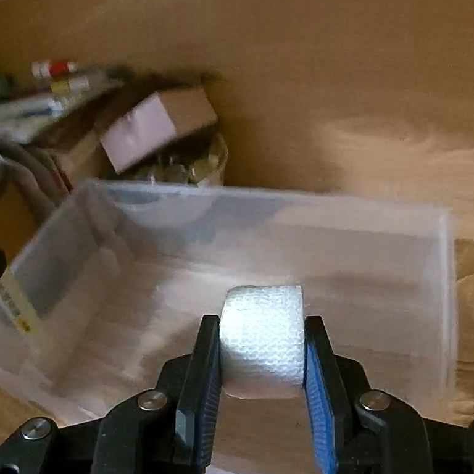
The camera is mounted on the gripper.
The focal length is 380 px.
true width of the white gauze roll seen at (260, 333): 2.4 cm
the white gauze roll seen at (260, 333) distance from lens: 10.9 cm
